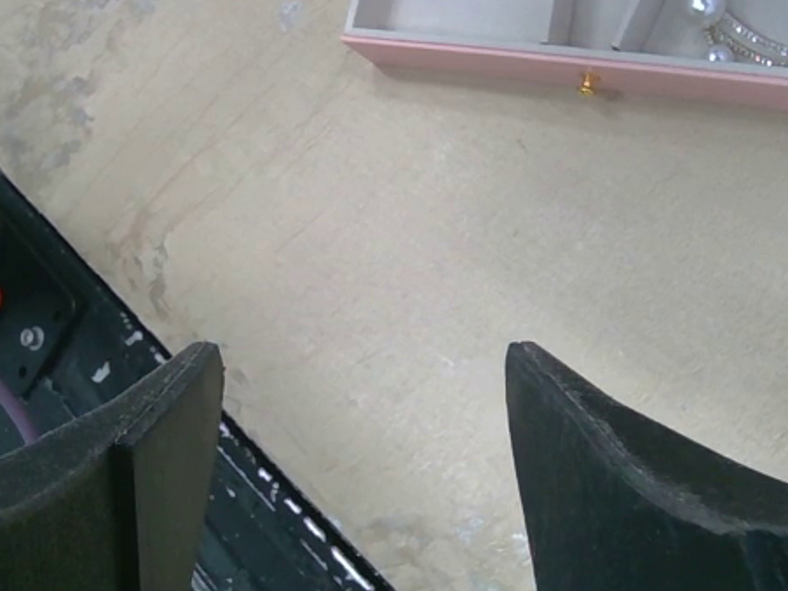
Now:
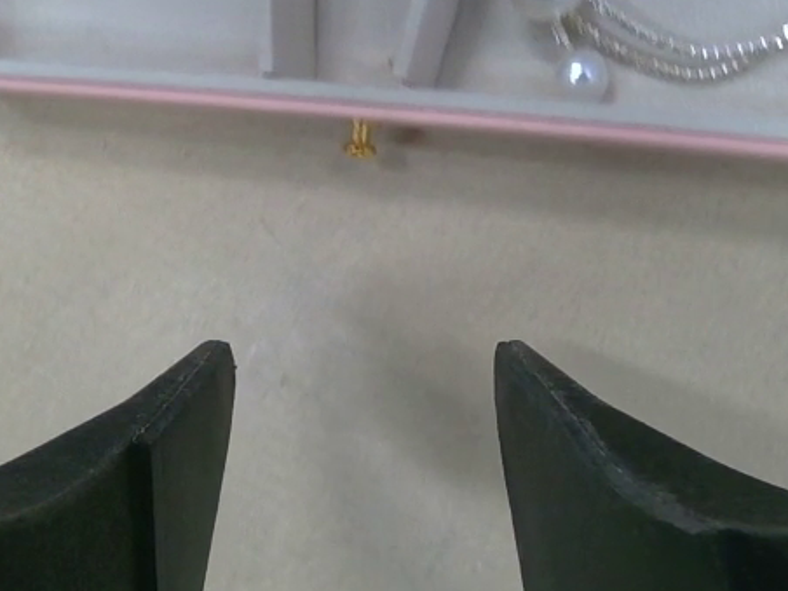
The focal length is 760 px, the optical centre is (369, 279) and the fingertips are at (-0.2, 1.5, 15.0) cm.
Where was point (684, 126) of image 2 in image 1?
[768, 74]
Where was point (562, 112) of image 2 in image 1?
[704, 66]
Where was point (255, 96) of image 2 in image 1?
[533, 53]
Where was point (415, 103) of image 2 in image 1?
[625, 59]
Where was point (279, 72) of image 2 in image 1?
[550, 42]
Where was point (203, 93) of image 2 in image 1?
[507, 50]
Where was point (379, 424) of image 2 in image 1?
[570, 261]
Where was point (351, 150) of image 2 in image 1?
[581, 90]
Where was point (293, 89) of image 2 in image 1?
[557, 50]
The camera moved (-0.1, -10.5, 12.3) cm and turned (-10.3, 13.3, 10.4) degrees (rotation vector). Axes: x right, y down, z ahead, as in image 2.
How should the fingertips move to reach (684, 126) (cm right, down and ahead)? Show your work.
Same point in image 1: (768, 74)
Lens distortion: small
Without the rotation = (768, 74) rotated by (10.3, -13.3, -10.4) degrees = (531, -111)
Parallax in y = -111 - 126 = -237 px
Pixels from centre = -111 - 279 = -390 px
Depth = (focal length × move down - pixels from centre × move ahead) / parallax = (760 × (-10.5) - (-390) × 12.3) / (-237) = (-7980 - (-4797)) / (-237) = -3183 / (-237) = 13.4 cm
Right of the camera = (x - centre x) × depth / focal length = (684 - 369) × 13.4 / 760 = 5.6 cm
Down from the camera = (y - centre y) × depth / focal length = (126 - 279) × 13.4 / 760 = -2.7 cm
Offset = (right, down, depth) - fingertips = (5.6, -2.7, 13.4) - (-0.2, 1.5, 15.0) = (5.8, -4.2, -1.6) cm
Between the fingers? no
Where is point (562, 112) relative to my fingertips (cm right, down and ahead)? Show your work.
Same point in image 1: (704, 66)
Lens distortion: small
Without the rotation = (704, 66) rotated by (10.3, -13.3, -10.4) degrees = (471, -114)
Parallax in y = -114 - 112 = -226 px
Pixels from centre = -114 - 279 = -393 px
Depth = (focal length × move down - pixels from centre × move ahead) / parallax = (760 × (-10.5) - (-393) × 12.3) / (-226) = (-7980 - (-4833.9)) / (-226) = -3146.1 / (-226) = 13.9 cm
Right of the camera = (x - centre x) × depth / focal length = (562 - 369) × 13.9 / 760 = 3.5 cm
Down from the camera = (y - centre y) × depth / focal length = (112 - 279) × 13.9 / 760 = -3.1 cm
Offset = (right, down, depth) - fingertips = (3.5, -3.1, 13.9) - (-0.2, 1.5, 15.0) = (3.7, -4.6, -1.1) cm
Between the fingers? no
